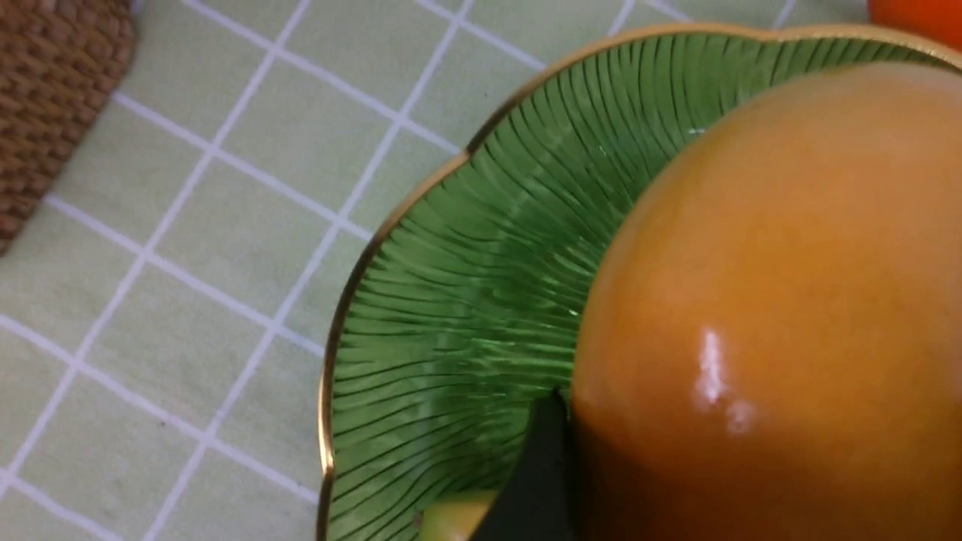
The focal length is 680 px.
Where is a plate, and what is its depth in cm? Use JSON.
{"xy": [459, 314], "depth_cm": 21.5}
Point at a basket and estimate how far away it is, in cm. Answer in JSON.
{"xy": [65, 36], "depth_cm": 19.4}
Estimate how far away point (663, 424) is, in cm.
9.2
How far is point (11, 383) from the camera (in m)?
0.215
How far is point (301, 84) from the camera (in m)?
0.231
